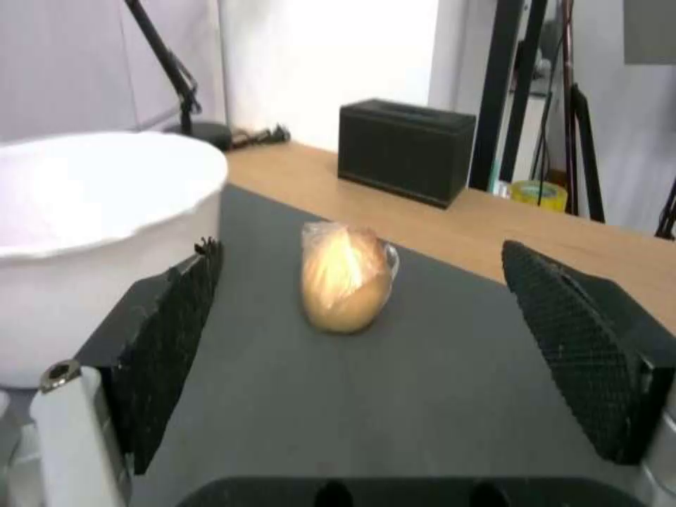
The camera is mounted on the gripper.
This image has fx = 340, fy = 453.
Q: 4 inches: is the wrapped bun wider than that?
A: No
